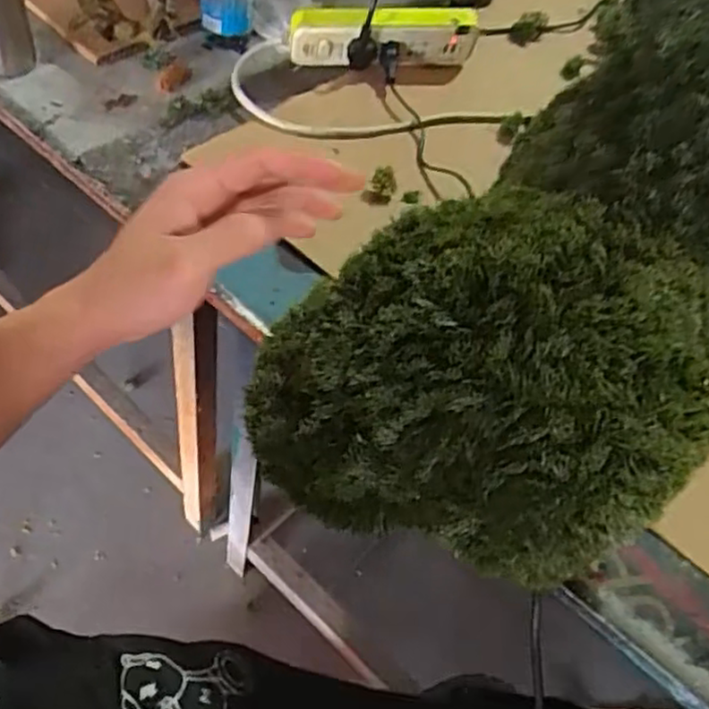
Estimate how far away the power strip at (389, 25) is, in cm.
77.4
